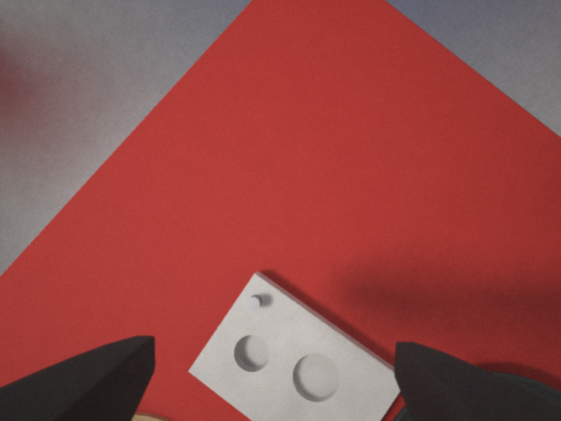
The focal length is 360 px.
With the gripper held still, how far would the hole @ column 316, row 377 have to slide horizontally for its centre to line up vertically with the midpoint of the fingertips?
0.04 m.
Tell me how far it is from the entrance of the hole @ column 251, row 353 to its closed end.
0.01 m.
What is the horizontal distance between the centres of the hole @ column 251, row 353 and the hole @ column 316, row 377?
0.04 m.
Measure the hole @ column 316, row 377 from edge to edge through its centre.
0.03 m.
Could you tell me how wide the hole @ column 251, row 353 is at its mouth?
0.02 m.
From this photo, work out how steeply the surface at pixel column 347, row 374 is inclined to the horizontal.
0°.
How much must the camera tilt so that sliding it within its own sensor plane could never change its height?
7°.
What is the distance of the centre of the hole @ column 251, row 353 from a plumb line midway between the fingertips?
0.04 m.
